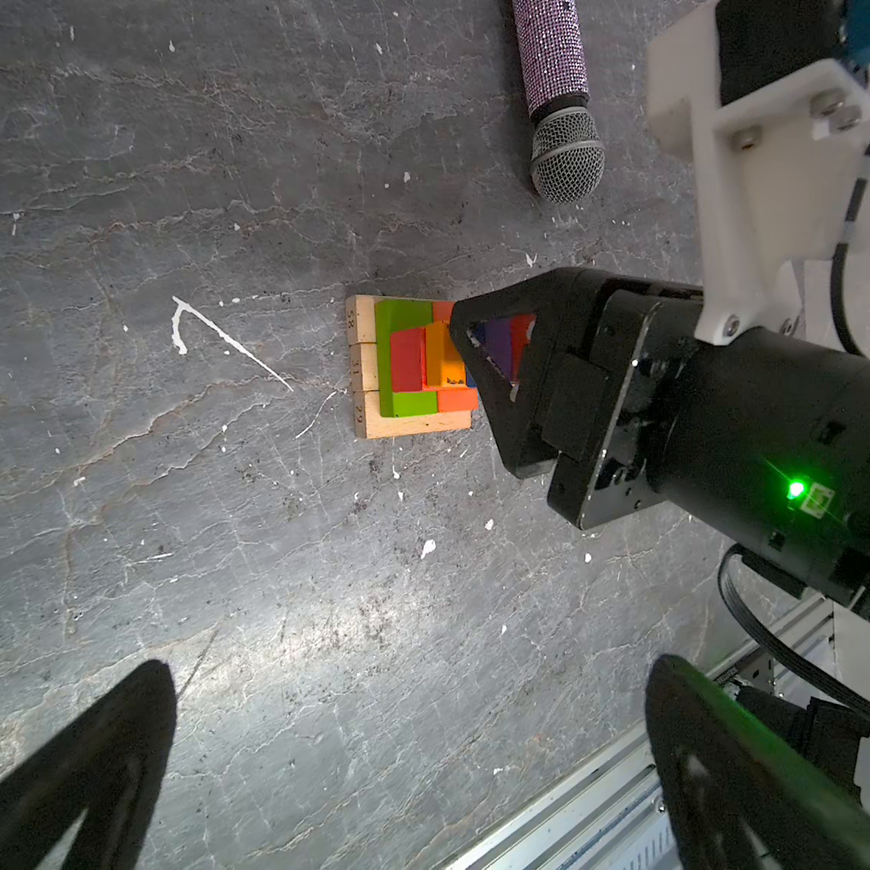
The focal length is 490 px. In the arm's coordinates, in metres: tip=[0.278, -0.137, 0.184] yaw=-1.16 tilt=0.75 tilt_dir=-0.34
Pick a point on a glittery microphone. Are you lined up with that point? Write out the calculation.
Glittery microphone: at (566, 146)
Going straight down, the gripper lands at: (220, 540)
Error right in the picture ≈ 0.203 m
Error up in the picture ≈ 0.225 m
Picture right, in the arm's axes = (cos(yaw), sin(yaw)) = (cos(-1.16), sin(-1.16)) = (0.399, -0.917)
Picture up, in the arm's axes = (-sin(yaw), cos(yaw)) = (0.917, 0.399)
Move = error right × picture right + error up × picture up = 0.203 × (0.399, -0.917) + 0.225 × (0.917, 0.399) = (0.287, -0.096) m
Target = tip + move = (0.278, -0.137) + (0.287, -0.096) = (0.565, -0.233) m
Length of the move = √(0.287² + (-0.096)²) = 0.303 m
Lined up (within 0.02 m)? 0.303 ≥ 0.02, so no
